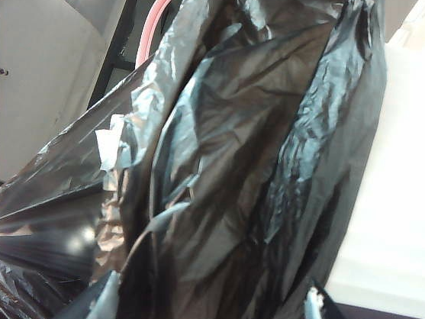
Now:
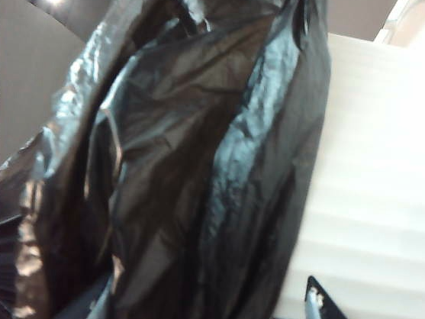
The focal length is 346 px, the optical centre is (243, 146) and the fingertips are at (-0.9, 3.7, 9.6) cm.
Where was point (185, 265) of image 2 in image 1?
[246, 248]
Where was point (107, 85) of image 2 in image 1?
[183, 85]
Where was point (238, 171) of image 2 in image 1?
[303, 167]
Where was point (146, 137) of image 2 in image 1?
[219, 133]
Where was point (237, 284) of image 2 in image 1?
[294, 268]
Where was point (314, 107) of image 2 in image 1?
[372, 112]
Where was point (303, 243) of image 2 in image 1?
[351, 233]
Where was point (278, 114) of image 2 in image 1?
[342, 117]
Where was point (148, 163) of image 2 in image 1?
[222, 155]
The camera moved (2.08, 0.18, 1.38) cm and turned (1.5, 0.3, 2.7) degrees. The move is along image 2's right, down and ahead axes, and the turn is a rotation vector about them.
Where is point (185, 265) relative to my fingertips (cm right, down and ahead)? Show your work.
Same point in image 1: (246, 248)
Lens distortion: small
With the camera's turn undone = (246, 248) rotated by (-1.5, -0.3, -2.7) degrees = (249, 258)
Disparity in x = 249 − 185 = 64 px
Pixels from centre = 249 − 243 = 6 px
Depth = (focal length × move right − pixels from centre × move ahead) / disparity = (346 × 2.08 − 6 × 1.38) / 64 = (719.68 − 8.28) / 64 = 711.4 / 64 = 11.1 cm
Right of the camera = (x − centre x) × depth / focal length = (185 − 243) × 11.1 / 346 = -1.9 cm
Down from the camera = (y − centre y) × depth / focal length = (265 − 146) × 11.1 / 346 = 3.8 cm
From the fingertips = (right, down, depth) − fingertips = (-1.9, 3.8, 11.1) − (-0.9, 3.7, 9.6) = (-1.0, 0.1, 1.5) cm
Between the fingers? maybe
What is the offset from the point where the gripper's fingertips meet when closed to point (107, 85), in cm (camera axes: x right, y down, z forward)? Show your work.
Same point in image 1: (183, 85)
Lens distortion: small
With the camera's turn undone = (183, 85) rotated by (-1.5, -0.3, -2.7) degrees = (179, 97)
Disparity in x = 179 − 107 = 72 px
Pixels from centre = 179 − 243 = -64 px
Depth = (focal length × move right − pixels from centre × move ahead) / disparity = (346 × 2.08 − (-64) × 1.38) / 72 = (719.68 − (-88.32)) / 72 = 808 / 72 = 11.2 cm
Right of the camera = (x − centre x) × depth / focal length = (107 − 243) × 11.2 / 346 = -4.4 cm
Down from the camera = (y − centre y) × depth / focal length = (85 − 146) × 11.2 / 346 = -2.0 cm
From the fingertips = (right, down, depth) − fingertips = (-4.4, -2.0, 11.2) − (-0.9, 3.7, 9.6) = (-3.5, -5.7, 1.6) cm
Between the fingers? no
